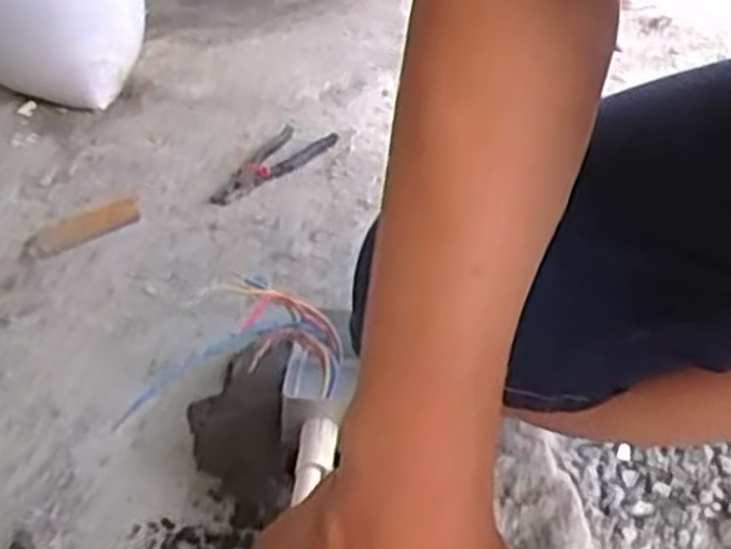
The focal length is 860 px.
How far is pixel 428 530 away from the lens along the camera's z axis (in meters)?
0.305

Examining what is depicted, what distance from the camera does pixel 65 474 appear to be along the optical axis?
65.9 centimetres

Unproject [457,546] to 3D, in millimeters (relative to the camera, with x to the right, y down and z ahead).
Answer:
(33, 93, 306)

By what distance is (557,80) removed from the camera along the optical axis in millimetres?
325

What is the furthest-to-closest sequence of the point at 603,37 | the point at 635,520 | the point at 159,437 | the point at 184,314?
the point at 184,314, the point at 159,437, the point at 635,520, the point at 603,37

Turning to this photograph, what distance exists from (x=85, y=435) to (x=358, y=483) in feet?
1.436

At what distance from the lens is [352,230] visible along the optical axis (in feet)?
3.007

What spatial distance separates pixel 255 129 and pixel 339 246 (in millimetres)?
370

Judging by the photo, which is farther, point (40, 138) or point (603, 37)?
point (40, 138)

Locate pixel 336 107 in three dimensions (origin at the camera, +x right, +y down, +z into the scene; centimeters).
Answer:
(-4.1, -24.2, 123.2)

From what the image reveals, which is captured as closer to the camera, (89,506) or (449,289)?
(449,289)

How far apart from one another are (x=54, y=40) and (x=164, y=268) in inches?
22.13

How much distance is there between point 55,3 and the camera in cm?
125.8

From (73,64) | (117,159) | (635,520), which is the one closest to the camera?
(635,520)

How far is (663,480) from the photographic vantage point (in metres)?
0.602

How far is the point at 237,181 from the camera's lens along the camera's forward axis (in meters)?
1.033

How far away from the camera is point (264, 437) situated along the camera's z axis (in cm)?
66.4

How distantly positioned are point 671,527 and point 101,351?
48.8 cm

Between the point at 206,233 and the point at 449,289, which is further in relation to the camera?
the point at 206,233

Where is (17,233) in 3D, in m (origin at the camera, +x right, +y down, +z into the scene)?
(-0.387, -0.050, 1.005)

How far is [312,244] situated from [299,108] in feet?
1.305

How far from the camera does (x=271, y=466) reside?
63.8 centimetres

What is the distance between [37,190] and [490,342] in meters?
0.900
